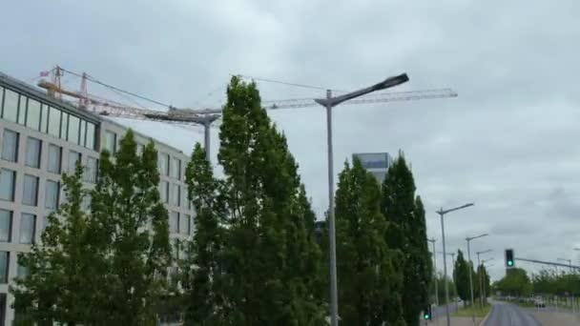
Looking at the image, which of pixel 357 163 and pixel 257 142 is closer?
pixel 257 142

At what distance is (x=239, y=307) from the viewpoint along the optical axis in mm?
16719

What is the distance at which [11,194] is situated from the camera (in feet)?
181

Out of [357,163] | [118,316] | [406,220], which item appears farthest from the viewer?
[406,220]

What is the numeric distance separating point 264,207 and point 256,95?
3321 mm

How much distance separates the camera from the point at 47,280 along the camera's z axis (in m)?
17.0

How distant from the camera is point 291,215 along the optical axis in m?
17.9

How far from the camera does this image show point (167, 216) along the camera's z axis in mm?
17984

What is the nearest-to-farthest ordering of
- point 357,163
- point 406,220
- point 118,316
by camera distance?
point 118,316 → point 357,163 → point 406,220

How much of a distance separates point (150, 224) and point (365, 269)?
388 inches

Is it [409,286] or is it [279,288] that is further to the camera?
[409,286]

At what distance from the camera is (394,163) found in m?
33.2

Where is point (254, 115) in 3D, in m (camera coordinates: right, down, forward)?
(-1.00, -1.32, 18.16)

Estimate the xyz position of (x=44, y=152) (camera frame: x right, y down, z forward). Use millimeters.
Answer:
(-22185, -991, 58844)

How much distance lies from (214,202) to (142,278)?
108 inches

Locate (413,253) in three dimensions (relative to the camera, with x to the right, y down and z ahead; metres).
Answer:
(6.04, 4.41, 31.88)

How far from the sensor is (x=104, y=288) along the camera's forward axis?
16.3 metres

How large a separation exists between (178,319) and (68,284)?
13.1 ft

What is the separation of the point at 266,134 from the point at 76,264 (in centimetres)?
608

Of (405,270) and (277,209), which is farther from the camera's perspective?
(405,270)

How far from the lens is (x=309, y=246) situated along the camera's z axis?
18094mm

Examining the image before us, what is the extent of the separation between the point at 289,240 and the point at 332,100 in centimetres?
487

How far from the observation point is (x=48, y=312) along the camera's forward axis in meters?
17.0
